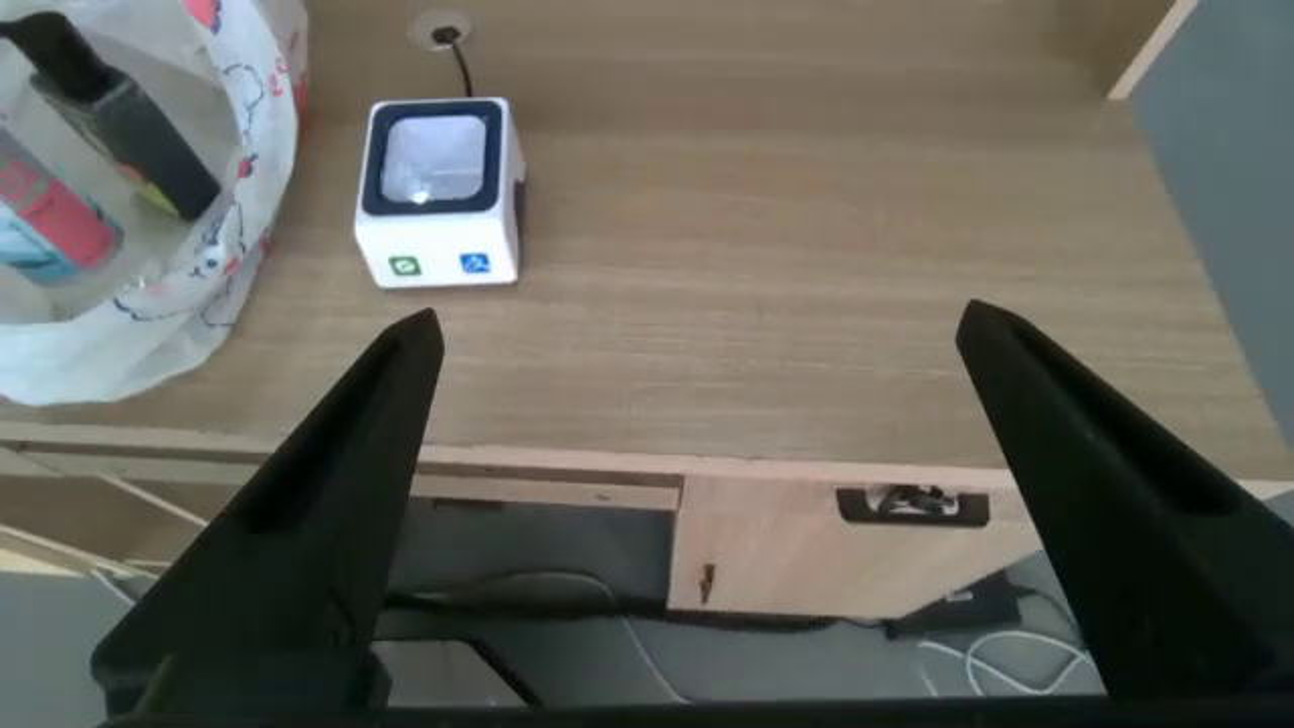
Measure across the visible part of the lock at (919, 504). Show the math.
True size: about 10.8 cm
Opposite edges: (837, 502), (987, 507)
Size in the image = sqrt((987 - 837)^2 + (507 - 502)^2) = 150 px
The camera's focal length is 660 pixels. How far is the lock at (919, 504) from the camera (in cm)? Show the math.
Depth = focal length * true size / size in the image = 660 * 10.8 / 150 = 47.5 cm
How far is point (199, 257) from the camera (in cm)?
38.5
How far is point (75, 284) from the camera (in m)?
0.41
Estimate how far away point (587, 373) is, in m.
0.41
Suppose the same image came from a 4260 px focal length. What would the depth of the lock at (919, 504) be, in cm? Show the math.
Depth = focal length * true size / size in the image = 4260 * 10.8 / 150 = 306.7 cm
